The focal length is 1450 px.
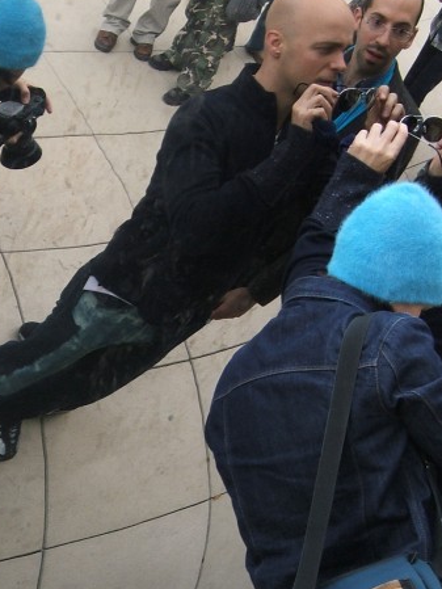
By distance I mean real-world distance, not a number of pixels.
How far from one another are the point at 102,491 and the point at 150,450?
0.54 ft

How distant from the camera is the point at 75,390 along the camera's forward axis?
3.71 metres

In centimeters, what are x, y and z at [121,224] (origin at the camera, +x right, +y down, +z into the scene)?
(-24, -17, 356)

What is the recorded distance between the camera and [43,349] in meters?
3.64

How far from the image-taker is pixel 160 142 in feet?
11.6

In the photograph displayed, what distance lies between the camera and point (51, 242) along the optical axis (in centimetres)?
355

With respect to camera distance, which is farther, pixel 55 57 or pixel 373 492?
pixel 55 57

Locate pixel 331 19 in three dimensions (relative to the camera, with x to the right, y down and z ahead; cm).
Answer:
(27, -68, 356)

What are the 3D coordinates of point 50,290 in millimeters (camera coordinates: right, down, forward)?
(-421, -10, 3577)

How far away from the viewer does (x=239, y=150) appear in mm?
3408

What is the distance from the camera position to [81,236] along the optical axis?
140 inches

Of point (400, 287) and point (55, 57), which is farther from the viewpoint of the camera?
point (55, 57)

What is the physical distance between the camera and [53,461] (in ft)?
12.2

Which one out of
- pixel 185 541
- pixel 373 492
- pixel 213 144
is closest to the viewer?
pixel 373 492

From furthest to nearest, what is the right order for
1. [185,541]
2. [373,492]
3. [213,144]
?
[185,541] > [213,144] > [373,492]

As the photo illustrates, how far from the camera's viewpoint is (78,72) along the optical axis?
3583mm

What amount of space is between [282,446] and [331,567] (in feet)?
0.87

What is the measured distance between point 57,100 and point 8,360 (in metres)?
0.66

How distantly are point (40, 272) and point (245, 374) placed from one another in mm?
792

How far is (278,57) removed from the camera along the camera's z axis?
11.5ft

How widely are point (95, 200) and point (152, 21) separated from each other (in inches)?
20.0

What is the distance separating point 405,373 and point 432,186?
2.42ft

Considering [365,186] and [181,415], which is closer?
[365,186]
